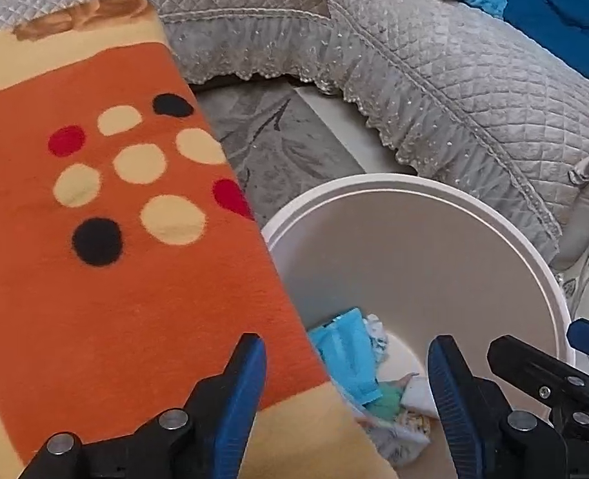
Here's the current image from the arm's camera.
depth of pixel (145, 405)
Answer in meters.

0.143 meters

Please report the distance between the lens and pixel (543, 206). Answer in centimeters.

54.5 centimeters

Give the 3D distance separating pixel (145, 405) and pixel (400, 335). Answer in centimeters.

41.1 centimeters

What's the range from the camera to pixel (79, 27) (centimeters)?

34.0 centimeters

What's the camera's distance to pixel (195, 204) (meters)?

0.208 meters

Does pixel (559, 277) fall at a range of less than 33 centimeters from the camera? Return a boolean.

false

